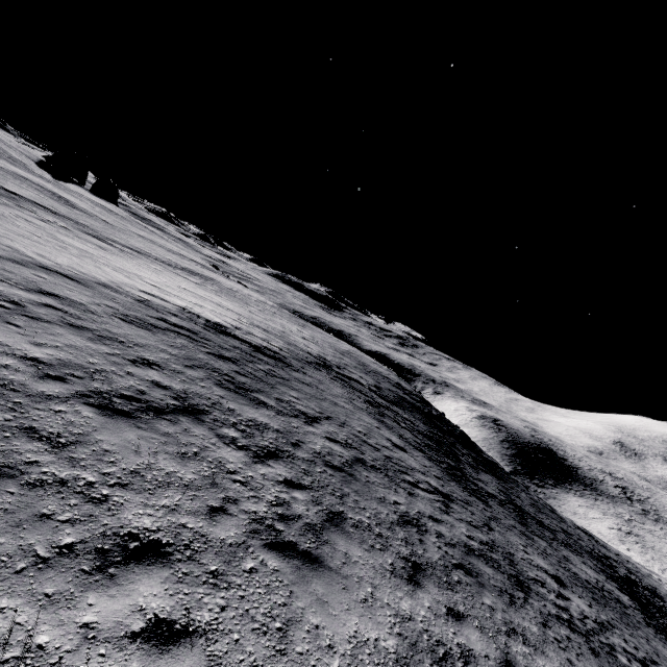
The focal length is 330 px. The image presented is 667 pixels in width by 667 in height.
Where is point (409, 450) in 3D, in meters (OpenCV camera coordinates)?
(3.81, 5.91, 16.81)

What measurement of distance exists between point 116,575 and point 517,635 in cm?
855

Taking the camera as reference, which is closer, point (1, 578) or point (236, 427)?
point (1, 578)

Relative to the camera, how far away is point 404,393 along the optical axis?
3319cm

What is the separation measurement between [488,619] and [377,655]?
13.6ft

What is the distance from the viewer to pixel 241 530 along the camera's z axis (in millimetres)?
5395

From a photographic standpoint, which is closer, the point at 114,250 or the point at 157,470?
the point at 157,470

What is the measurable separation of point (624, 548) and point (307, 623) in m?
79.9

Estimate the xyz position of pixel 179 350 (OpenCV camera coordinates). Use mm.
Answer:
(-5164, 578, 11203)

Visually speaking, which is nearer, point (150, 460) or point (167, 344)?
point (150, 460)

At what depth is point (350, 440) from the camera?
1267 cm

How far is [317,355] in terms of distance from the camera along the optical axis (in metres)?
25.0

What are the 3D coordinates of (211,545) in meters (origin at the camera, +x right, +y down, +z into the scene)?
(-1.77, 3.07, 4.83)

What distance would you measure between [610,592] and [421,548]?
1889cm

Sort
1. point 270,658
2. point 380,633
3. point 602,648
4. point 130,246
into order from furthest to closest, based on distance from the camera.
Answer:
point 130,246, point 602,648, point 380,633, point 270,658

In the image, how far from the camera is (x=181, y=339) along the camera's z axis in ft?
40.8

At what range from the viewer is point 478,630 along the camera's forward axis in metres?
6.71

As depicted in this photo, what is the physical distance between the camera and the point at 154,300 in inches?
611

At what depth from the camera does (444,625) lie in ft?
20.3

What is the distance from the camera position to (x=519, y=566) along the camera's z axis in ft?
39.4

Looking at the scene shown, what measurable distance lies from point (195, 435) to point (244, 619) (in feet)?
12.8

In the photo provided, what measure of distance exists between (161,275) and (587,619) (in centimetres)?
2735

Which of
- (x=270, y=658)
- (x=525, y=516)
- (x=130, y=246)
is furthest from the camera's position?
(x=130, y=246)
